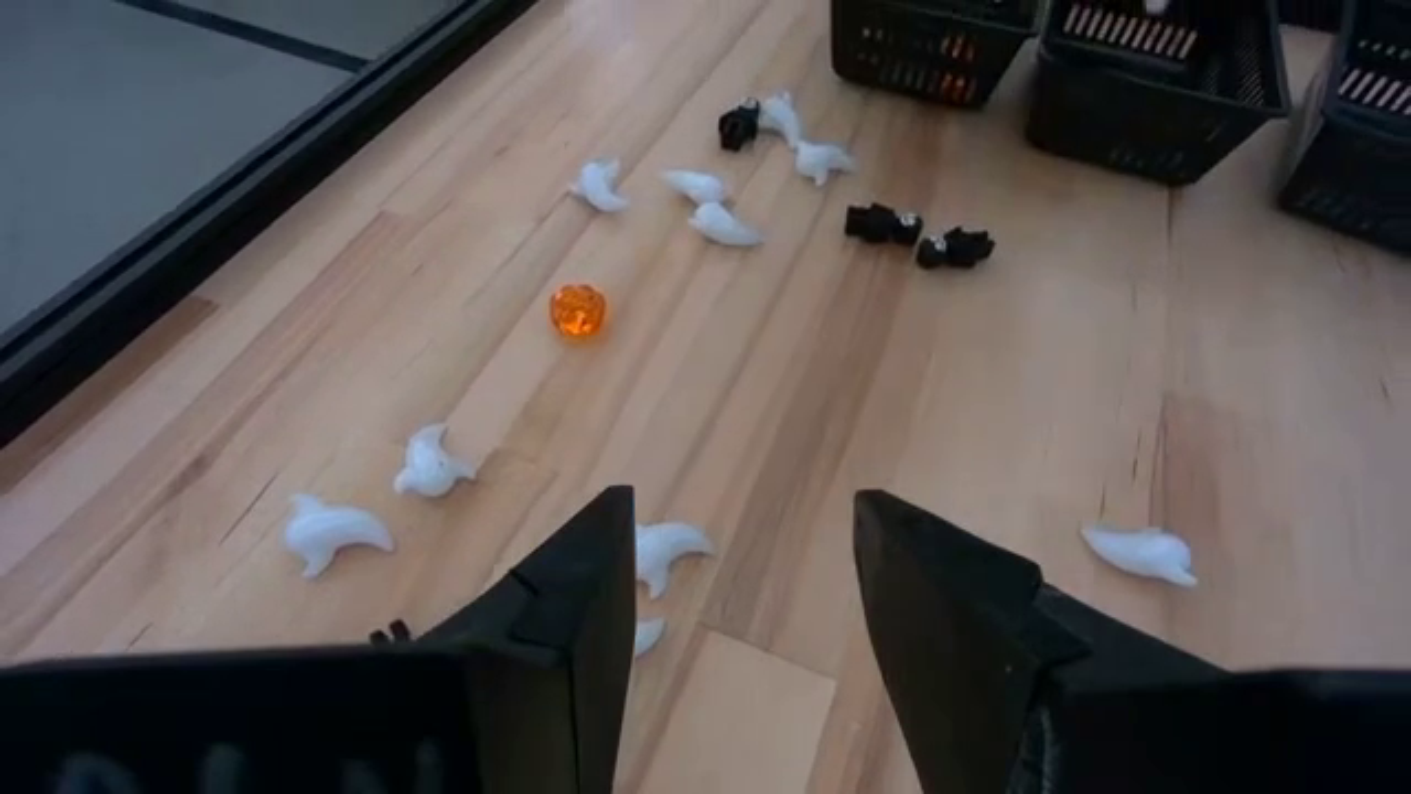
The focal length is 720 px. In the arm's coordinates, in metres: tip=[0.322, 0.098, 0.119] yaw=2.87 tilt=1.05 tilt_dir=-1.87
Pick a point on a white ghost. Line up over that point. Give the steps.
White ghost: at (666, 543)
Spot straight below the gripper: (726, 748)
Gap right in the picture ~ -0.019 m
Gap up in the picture ~ 0.060 m
Picture right, in the arm's axes = (cos(yaw), sin(yaw)) = (cos(2.87), sin(2.87)) = (-0.963, 0.268)
Picture up, in the arm's axes = (-sin(yaw), cos(yaw)) = (-0.268, -0.963)
Move = gap right * picture right + gap up * picture up = -0.019 * (-0.963, 0.268) + 0.060 * (-0.268, -0.963) = (0.002, -0.063) m
New position = tip + move = (0.322, 0.098) + (0.002, -0.063) = (0.324, 0.035) m
Length of the move = sqrt(0.002**2 + (-0.063)**2) = 0.063 m
Lined up to begin with (within 0.02 m)? 0.063 >= 0.02, so no
